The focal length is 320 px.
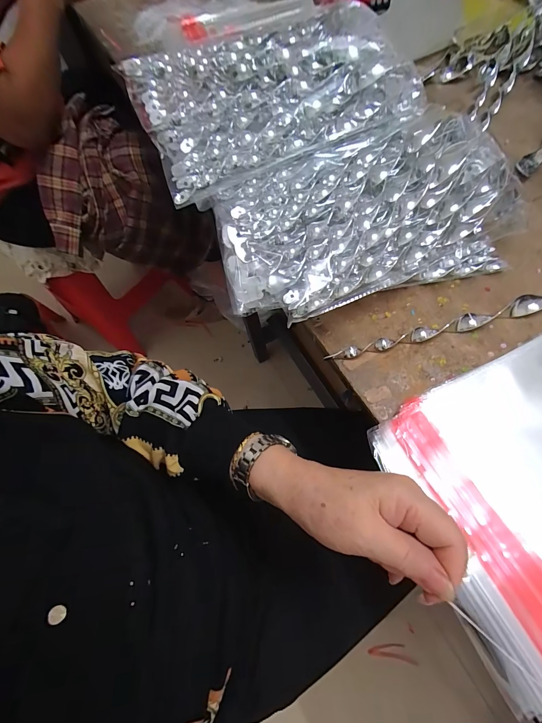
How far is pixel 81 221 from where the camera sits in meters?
0.628

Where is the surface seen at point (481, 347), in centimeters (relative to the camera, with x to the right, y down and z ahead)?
(22.2, -1.3, 32.1)

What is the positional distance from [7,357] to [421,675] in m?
1.025

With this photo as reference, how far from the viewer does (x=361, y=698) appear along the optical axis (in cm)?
68.8

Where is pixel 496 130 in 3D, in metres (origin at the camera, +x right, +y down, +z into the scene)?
(0.340, -0.341, 0.477)

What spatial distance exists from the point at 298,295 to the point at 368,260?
3.17 inches

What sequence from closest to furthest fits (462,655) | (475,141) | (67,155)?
(475,141)
(67,155)
(462,655)

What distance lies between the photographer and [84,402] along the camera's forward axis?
0.260m

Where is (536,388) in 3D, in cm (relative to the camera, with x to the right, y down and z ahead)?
(24.8, 2.7, 27.9)

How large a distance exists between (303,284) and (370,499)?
0.198 metres

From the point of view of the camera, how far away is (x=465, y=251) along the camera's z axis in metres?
0.352

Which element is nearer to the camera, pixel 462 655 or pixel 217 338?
pixel 462 655

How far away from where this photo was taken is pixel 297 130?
37.3 cm

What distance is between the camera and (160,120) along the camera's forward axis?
1.233 feet

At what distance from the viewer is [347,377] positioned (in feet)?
1.059

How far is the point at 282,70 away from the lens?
0.379 metres

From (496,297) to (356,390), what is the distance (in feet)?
0.654

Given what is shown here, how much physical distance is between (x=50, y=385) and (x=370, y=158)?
0.378m

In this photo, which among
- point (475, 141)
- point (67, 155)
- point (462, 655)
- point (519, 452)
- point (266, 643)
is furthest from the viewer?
point (462, 655)

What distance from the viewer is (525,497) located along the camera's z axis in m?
0.254

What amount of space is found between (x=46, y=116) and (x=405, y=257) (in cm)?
63.6

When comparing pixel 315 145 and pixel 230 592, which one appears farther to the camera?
pixel 315 145

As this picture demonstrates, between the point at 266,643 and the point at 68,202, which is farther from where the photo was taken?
the point at 68,202
